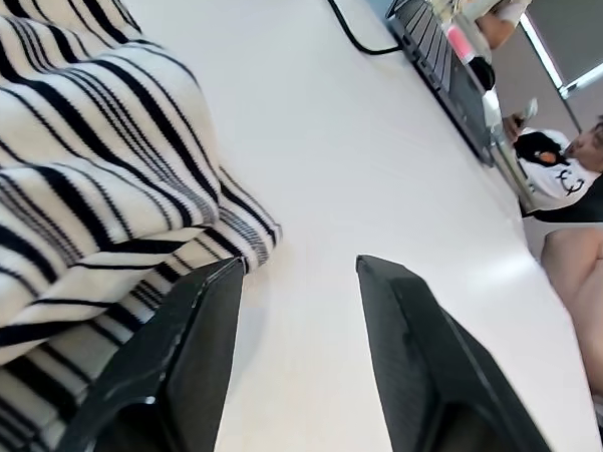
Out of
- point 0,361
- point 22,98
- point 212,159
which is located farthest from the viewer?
point 212,159

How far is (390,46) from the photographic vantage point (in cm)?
45.1

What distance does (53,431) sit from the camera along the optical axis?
0.072 meters

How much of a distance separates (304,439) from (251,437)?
0.025m

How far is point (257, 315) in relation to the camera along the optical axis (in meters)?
0.125

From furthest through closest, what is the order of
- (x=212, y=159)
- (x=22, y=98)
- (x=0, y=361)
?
1. (x=212, y=159)
2. (x=22, y=98)
3. (x=0, y=361)

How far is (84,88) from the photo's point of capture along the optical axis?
4.08 inches

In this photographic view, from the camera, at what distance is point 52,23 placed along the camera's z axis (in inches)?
4.63

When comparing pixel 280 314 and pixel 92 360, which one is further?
pixel 280 314

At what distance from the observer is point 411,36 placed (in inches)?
18.62

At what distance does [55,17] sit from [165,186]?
0.266 feet

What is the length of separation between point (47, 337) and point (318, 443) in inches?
4.06

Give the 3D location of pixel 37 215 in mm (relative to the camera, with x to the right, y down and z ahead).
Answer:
(-65, -2, 75)

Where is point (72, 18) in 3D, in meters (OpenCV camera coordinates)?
(-0.090, -0.082, 0.125)

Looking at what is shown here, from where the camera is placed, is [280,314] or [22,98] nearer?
[22,98]

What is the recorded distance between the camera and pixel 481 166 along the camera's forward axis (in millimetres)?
557

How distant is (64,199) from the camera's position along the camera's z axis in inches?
3.19

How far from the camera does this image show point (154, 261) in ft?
0.320

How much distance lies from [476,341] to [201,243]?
95mm

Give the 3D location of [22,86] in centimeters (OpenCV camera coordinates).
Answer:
(-8.4, -4.2, 9.3)

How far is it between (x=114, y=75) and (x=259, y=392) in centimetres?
12.7
